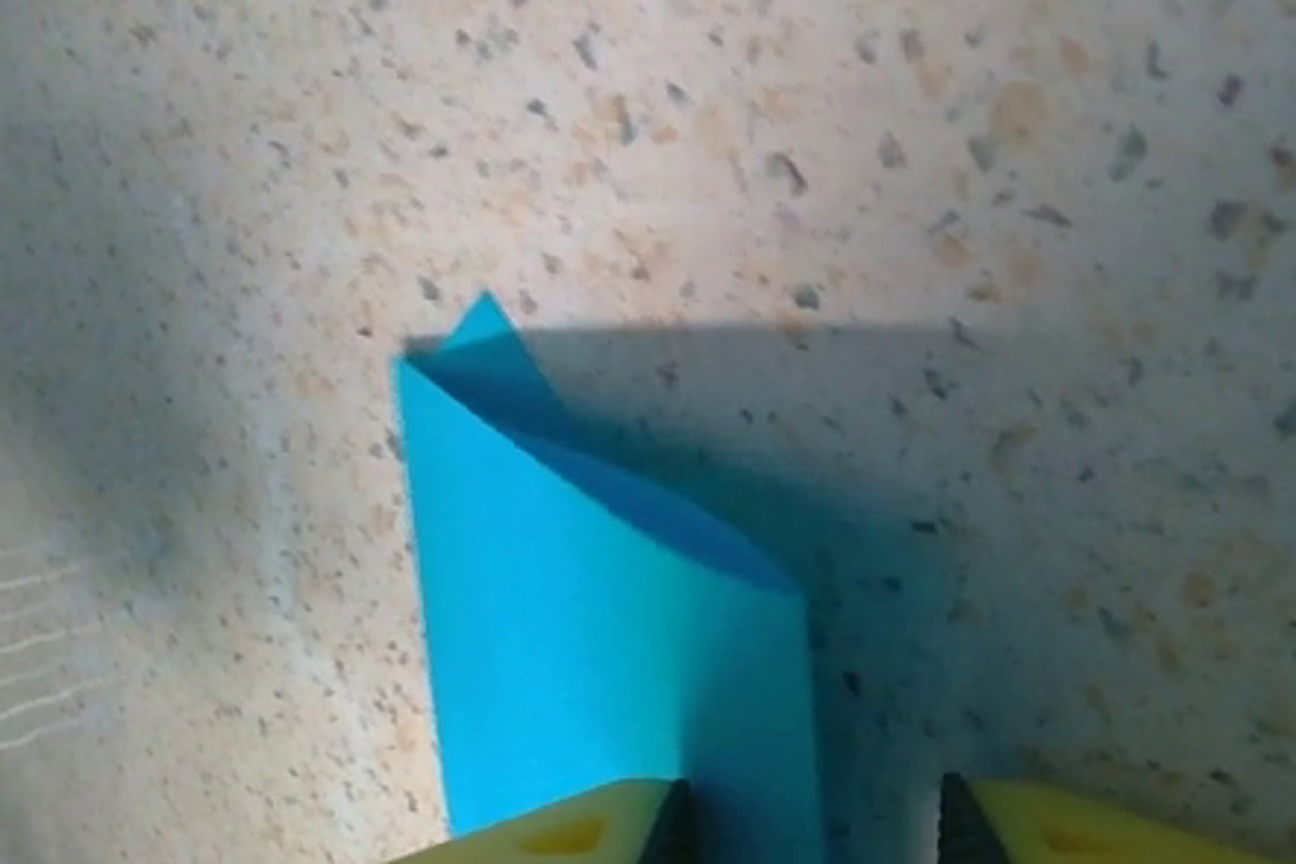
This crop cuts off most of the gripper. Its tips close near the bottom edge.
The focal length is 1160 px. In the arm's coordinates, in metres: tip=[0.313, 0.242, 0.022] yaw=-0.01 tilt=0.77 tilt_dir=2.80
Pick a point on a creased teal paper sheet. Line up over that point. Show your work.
Creased teal paper sheet: at (615, 639)
Spot straight below the gripper: (817, 835)
Gap right in the picture ~ -0.028 m
Gap up in the picture ~ 0.008 m
Picture right, in the arm's axes = (cos(yaw), sin(yaw)) = (cos(-0.01), sin(-0.01)) = (1.000, -0.010)
Picture up, in the arm's axes = (-sin(yaw), cos(yaw)) = (0.010, 1.000)
Move = gap right * picture right + gap up * picture up = -0.028 * (1.000, -0.010) + 0.008 * (0.010, 1.000) = (-0.028, 0.008) m
New position = tip + move = (0.313, 0.242) + (-0.028, 0.008) = (0.285, 0.250) m
Distance to move = sqrt((-0.028)**2 + 0.008**2) = 0.029 m
Lined up to begin with (within 0.02 m)? 0.029 >= 0.02, so no
